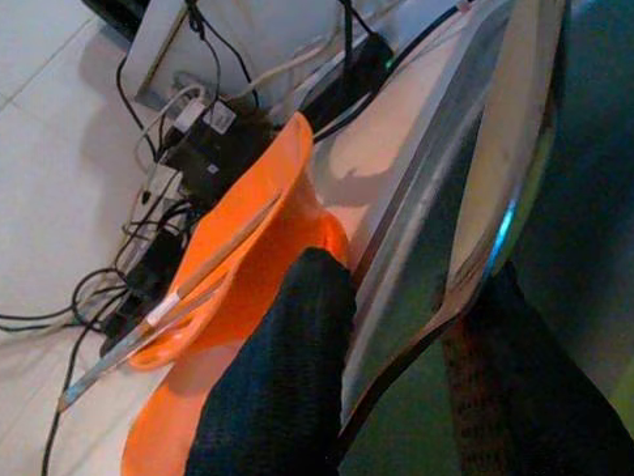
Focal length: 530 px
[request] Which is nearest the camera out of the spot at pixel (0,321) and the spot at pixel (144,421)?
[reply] The spot at pixel (144,421).
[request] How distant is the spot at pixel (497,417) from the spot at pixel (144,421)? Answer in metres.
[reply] 0.397 m.
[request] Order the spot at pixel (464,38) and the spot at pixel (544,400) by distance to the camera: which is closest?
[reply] The spot at pixel (544,400).
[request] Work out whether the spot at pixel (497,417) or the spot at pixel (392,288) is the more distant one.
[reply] The spot at pixel (392,288).
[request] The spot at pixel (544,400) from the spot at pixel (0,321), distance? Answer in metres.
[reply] 0.858 m.
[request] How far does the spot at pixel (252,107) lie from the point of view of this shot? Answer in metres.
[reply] 0.748 m.
